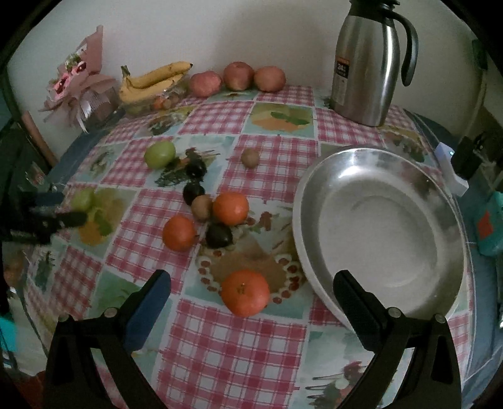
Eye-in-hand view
If a depth cutoff kept only the closer of the brown fruit located at column 238, row 74 and the orange located at column 245, row 293, would the brown fruit located at column 238, row 74 be kept?
=> no
After mirroring the image top-to-bottom, which would appear higher, the brown fruit located at column 238, row 74 or the orange located at column 245, row 293?
=> the orange
